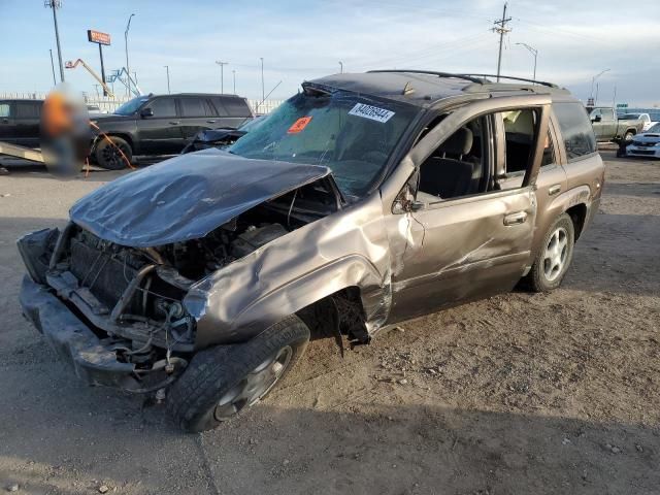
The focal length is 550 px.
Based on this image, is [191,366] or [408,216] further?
[408,216]

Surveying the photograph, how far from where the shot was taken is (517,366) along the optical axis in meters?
3.87

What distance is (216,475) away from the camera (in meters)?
2.72

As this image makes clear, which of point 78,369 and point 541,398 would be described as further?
point 541,398

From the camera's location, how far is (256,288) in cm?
284

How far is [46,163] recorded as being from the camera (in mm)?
12133

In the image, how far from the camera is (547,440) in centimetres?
306

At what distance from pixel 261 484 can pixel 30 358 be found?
6.86 ft

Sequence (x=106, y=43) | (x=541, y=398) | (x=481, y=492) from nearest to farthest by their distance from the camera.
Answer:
(x=481, y=492) → (x=541, y=398) → (x=106, y=43)

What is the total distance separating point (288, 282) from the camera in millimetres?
2922

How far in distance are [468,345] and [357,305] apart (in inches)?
49.0

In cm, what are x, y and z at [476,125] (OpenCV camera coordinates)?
(111, -92, 411)

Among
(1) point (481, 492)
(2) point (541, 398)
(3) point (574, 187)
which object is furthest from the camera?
(3) point (574, 187)

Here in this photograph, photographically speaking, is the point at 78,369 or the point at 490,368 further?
the point at 490,368

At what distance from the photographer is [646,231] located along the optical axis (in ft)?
25.9

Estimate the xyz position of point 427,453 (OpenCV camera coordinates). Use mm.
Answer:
(524, 1107, 2941)

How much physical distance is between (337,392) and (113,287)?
154 cm

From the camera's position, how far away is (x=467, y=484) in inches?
107

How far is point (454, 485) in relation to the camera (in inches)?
107

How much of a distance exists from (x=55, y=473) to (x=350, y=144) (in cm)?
263

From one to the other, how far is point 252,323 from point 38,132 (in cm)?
1278

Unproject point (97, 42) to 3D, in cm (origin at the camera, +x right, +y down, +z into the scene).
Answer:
(-2099, -1847, 4934)

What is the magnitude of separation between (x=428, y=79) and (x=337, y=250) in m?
2.10
